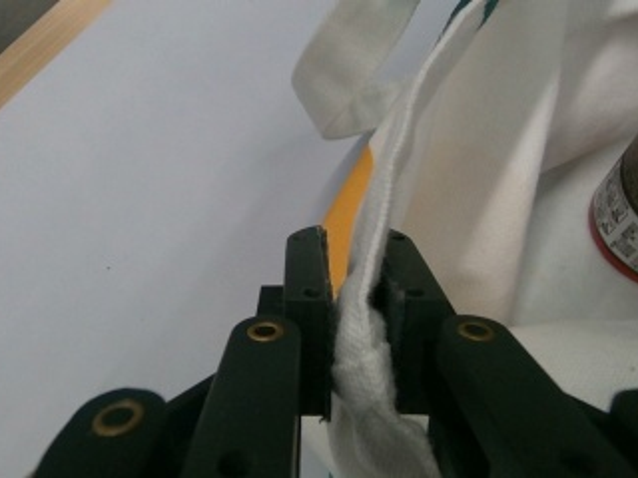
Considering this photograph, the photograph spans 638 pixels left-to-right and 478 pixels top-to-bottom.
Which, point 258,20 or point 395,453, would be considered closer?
point 395,453

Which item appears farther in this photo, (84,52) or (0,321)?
(84,52)

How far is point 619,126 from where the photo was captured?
0.19m

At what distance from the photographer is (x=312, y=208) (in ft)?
0.74

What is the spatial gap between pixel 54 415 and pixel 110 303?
2.29 inches

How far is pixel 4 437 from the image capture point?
203 millimetres

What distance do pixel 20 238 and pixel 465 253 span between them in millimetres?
252

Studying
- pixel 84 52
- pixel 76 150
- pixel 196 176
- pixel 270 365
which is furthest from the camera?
pixel 84 52

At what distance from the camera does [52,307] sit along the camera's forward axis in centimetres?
22.9

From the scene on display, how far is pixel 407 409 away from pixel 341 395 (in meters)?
0.01

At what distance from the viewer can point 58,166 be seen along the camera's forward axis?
272 millimetres

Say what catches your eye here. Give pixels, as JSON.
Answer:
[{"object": "white bag", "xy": [495, 150]}]

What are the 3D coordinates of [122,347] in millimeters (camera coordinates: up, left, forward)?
(-54, 98, 212)

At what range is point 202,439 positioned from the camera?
0.05 metres

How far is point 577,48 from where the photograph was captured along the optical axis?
0.17 metres

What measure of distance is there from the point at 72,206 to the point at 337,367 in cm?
23.7

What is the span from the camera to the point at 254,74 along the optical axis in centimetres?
27.4

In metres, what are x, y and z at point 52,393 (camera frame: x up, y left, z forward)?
(-0.077, 0.132, 0.208)
